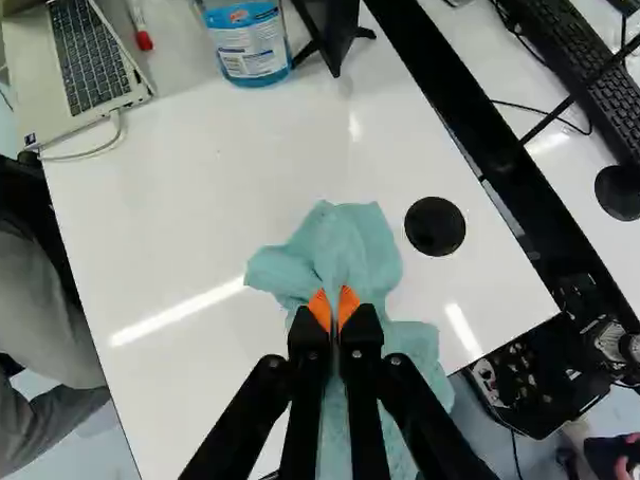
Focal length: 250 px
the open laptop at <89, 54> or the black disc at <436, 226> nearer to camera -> black disc
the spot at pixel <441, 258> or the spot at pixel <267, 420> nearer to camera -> spot at pixel <267, 420>
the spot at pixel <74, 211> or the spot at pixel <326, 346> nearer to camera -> spot at pixel <326, 346>
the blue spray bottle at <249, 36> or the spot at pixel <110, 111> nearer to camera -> blue spray bottle at <249, 36>
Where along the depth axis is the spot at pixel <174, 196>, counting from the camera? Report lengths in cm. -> 39.3
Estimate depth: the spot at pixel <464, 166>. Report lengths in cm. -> 38.1
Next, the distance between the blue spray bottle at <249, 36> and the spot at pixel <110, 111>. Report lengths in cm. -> 25.3
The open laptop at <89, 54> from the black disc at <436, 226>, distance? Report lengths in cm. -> 62.8
